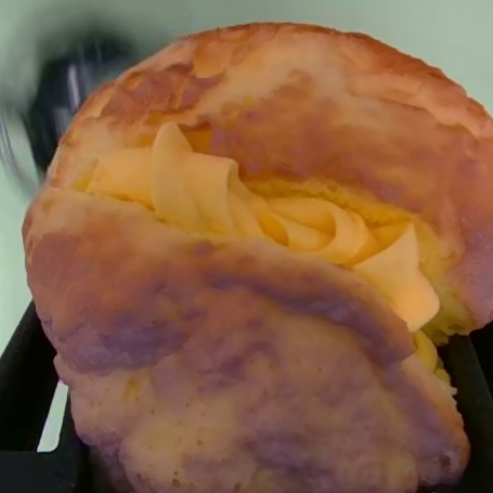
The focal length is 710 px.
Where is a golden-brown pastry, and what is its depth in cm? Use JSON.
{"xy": [277, 215], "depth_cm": 8.8}
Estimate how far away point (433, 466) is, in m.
0.085
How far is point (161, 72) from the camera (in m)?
0.100
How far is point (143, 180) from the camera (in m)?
0.090
